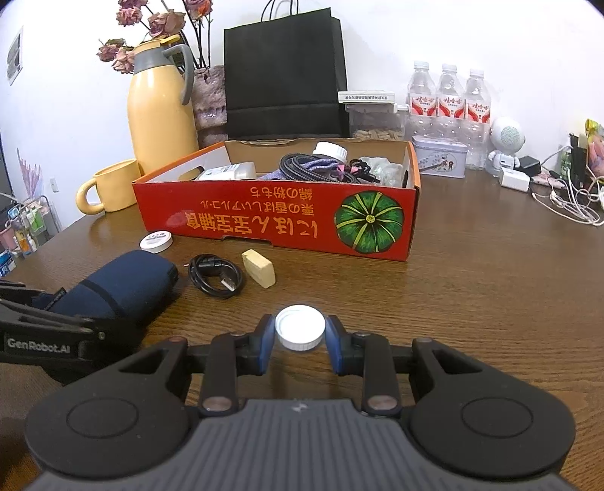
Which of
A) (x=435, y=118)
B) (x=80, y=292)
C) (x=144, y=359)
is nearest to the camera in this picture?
(x=144, y=359)

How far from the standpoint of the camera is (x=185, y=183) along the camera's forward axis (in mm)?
267

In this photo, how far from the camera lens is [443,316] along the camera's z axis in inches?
7.14

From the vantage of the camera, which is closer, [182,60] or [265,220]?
[265,220]

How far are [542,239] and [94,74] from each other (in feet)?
4.408

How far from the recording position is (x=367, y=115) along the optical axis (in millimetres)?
460

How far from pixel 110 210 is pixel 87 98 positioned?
798 millimetres

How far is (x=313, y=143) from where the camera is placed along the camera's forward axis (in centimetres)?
42.4

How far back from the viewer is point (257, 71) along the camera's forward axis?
0.486 meters

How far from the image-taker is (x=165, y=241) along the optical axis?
29.1 centimetres

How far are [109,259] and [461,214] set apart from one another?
1.458ft

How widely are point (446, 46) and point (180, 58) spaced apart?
56.7 centimetres

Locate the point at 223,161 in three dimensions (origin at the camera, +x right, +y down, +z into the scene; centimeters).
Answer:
(-13.9, -16.4, 47.2)

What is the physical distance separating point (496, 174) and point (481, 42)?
0.984 feet

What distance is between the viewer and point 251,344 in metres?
0.102

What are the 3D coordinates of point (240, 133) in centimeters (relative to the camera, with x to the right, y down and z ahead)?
(-13.3, -26.1, 56.6)

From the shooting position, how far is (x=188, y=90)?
16.73 inches

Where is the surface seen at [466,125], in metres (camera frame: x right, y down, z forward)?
(0.337, -0.261, 0.461)

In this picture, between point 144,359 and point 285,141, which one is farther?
point 285,141

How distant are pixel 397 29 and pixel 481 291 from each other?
0.564 m

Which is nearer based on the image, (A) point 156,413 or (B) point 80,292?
(A) point 156,413

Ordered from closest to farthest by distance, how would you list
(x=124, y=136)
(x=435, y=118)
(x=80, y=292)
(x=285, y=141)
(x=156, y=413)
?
(x=156, y=413) → (x=80, y=292) → (x=285, y=141) → (x=435, y=118) → (x=124, y=136)

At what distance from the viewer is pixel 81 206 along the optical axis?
38.6 cm
